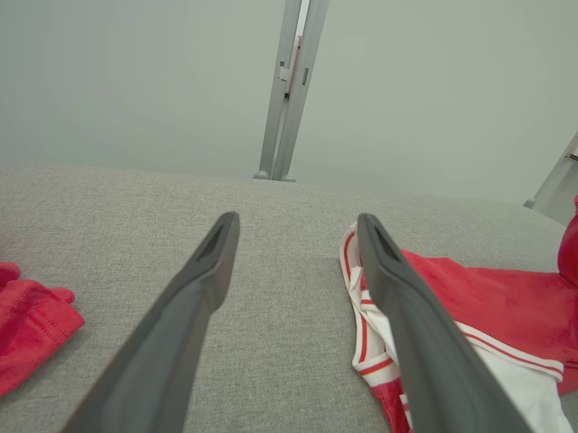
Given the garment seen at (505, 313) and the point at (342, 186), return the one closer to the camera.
The garment seen at (505, 313).
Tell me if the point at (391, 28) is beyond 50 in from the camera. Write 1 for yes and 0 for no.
0
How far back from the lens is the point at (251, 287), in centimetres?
~24.8 cm.
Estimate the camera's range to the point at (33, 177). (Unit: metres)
~0.333 m.
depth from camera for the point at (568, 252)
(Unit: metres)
~0.313 m.
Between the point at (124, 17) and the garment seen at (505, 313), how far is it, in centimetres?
~73.2 cm.
